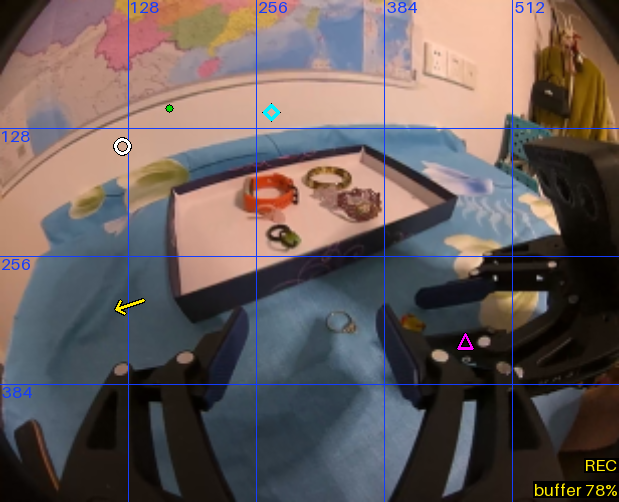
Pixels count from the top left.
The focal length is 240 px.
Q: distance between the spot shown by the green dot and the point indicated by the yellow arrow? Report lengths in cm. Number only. 29.5
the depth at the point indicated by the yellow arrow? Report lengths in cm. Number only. 15.3
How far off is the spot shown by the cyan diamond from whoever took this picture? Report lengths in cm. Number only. 34.7
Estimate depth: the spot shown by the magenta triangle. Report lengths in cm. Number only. 9.9
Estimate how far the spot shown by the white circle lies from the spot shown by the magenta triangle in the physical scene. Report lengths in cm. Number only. 46.4
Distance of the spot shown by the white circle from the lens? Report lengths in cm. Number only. 26.2
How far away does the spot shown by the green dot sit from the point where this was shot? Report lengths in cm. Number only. 26.8
